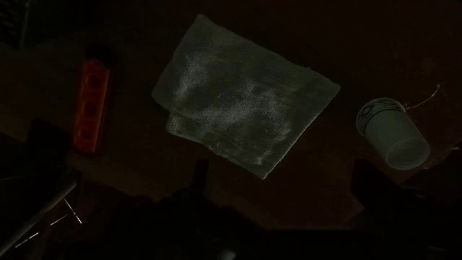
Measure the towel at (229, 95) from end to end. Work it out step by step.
Real span: about 24.3 cm
Edges: (167, 64), (302, 132)
Span in pixels = sqrt((302 - 167)^2 + (132 - 64)^2) = 151 px
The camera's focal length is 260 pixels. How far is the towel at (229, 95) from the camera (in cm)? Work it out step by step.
Distance = focal length * real span / span in pixels = 260 * 24.3 / 151 = 41.8 cm
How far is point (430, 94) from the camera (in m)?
0.391
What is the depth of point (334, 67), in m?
0.387
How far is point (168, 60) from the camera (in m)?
0.411
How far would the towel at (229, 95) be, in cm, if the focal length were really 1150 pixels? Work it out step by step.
Distance = focal length * real span / span in pixels = 1150 * 24.3 / 151 = 185.1 cm
